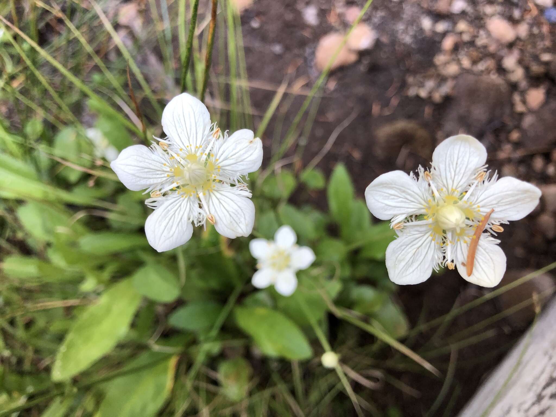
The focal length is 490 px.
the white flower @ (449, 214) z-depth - 7.3 cm
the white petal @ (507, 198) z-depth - 7.3 cm
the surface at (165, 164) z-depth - 7.5 cm
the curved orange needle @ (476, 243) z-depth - 7.0 cm
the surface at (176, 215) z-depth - 7.4 cm
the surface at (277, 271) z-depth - 10.1 cm
